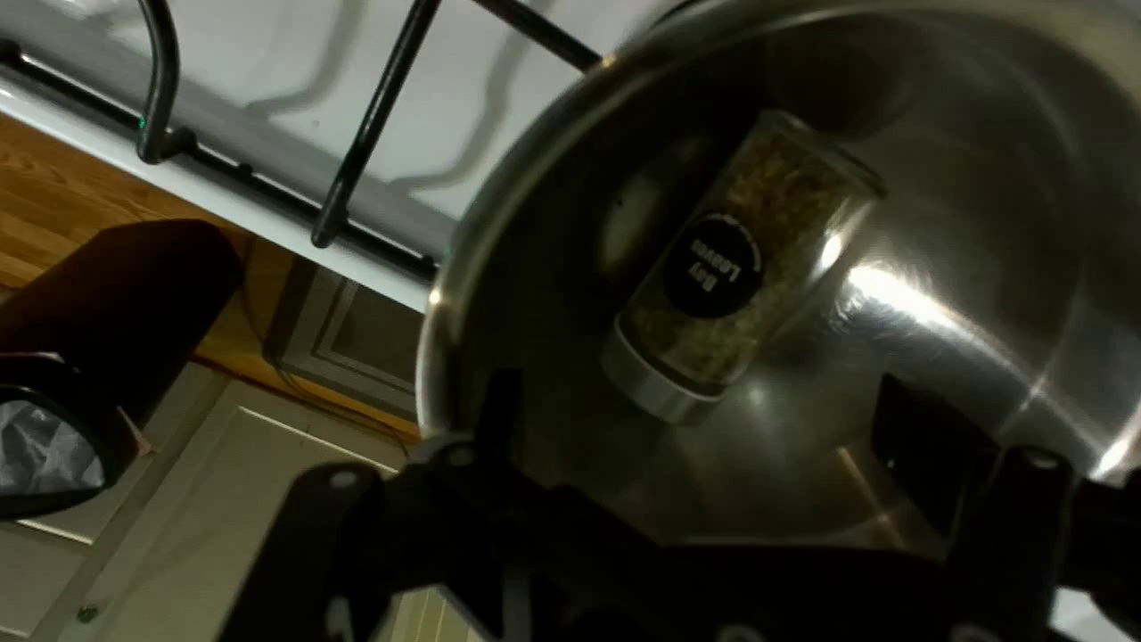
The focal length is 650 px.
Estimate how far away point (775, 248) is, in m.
0.18
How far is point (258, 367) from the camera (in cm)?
166.9
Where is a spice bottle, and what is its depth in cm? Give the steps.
Position in the image: (783, 206)
Edge pixels: (641, 409), (829, 149)
Size in the image = √((829 - 641)² + (409 - 149)²) = 321 px
Actual size ≈ 9.2 cm
Depth = focal length · actual size / size in the image = 650 · 9.2 / 321 = 18.6 cm
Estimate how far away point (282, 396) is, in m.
1.73
